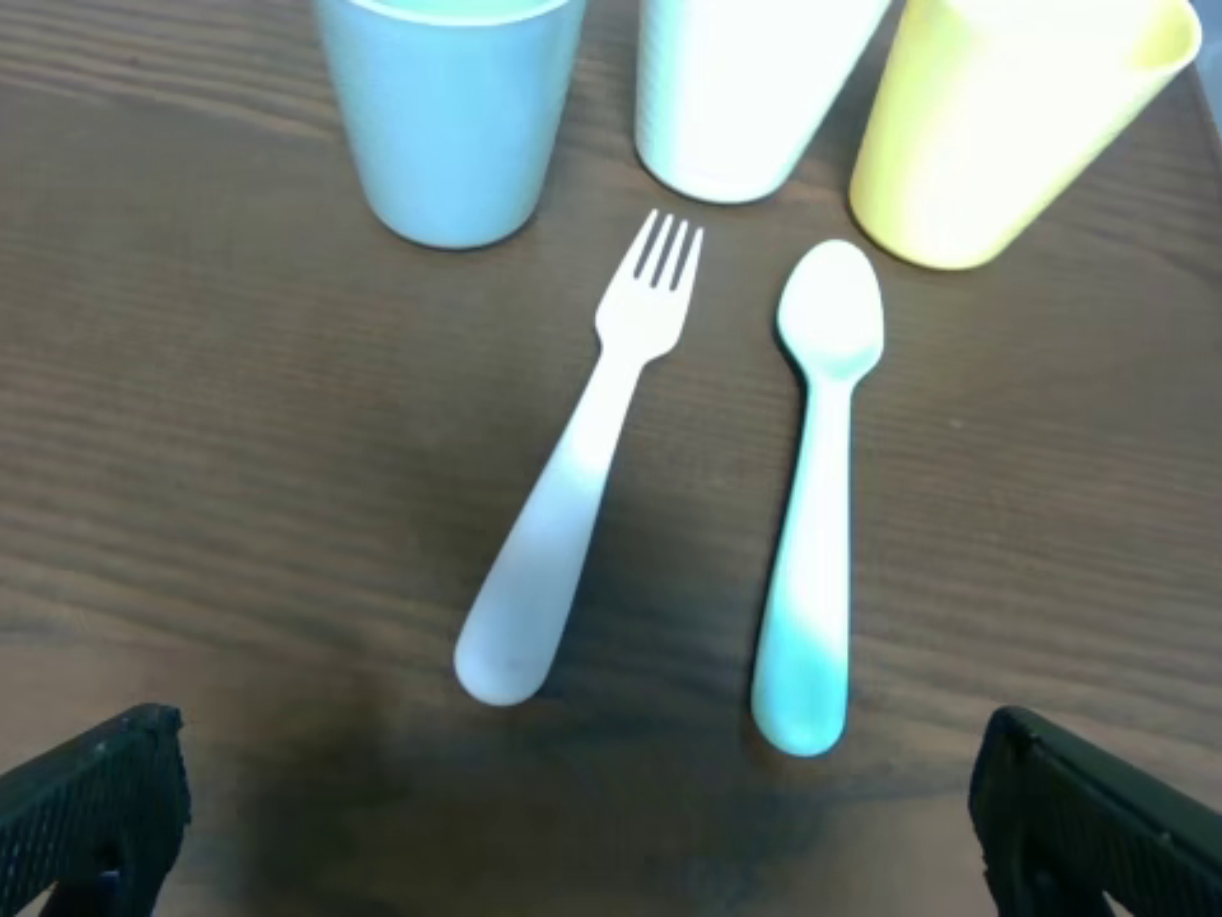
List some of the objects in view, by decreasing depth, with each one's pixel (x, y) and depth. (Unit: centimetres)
- teal spoon: [831, 314], 25.3 cm
- white cup: [731, 95], 24.4 cm
- yellow cup: [983, 113], 22.4 cm
- blue cup: [451, 110], 20.9 cm
- white fork: [507, 643], 19.3 cm

